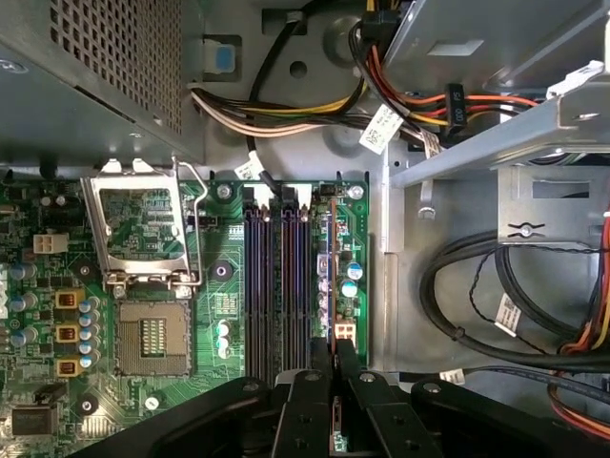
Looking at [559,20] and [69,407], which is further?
[69,407]

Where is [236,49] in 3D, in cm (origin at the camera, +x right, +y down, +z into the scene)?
(-4.0, -10.6, 21.5)

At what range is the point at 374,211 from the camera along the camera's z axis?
219 millimetres

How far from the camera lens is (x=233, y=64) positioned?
0.707ft

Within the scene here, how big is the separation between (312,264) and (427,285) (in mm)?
71

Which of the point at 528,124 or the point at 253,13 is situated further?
the point at 253,13

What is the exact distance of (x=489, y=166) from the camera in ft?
0.532

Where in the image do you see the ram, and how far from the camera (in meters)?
[333, 277], 0.205 meters

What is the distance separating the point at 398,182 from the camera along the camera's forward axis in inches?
7.66

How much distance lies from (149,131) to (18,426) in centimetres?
18.9

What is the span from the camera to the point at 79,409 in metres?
0.209

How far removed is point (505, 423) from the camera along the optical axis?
0.283ft

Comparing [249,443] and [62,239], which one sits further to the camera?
[62,239]

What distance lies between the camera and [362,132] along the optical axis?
0.723 feet

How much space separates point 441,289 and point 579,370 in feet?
0.253

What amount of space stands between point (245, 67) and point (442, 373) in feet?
0.692

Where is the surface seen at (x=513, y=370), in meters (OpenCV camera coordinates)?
(0.112, 0.074, 0.201)

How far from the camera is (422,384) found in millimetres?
107
